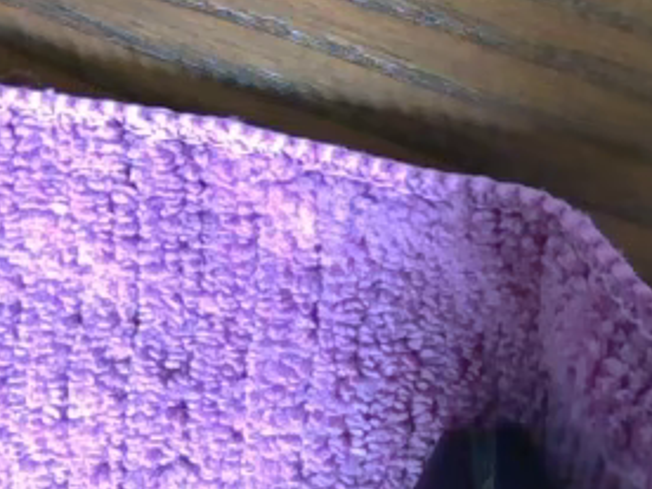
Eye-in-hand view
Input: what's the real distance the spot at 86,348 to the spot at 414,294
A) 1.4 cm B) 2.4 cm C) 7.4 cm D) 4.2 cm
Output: D
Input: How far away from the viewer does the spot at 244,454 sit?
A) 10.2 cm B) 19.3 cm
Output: A
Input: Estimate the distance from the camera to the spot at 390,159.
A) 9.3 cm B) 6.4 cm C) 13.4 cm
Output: A
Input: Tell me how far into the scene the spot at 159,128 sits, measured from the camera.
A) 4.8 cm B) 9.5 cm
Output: B
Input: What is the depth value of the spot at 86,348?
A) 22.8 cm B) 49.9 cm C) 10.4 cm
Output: C
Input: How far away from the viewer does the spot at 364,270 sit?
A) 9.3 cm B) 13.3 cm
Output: A
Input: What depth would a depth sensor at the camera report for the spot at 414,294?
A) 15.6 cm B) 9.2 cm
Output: B
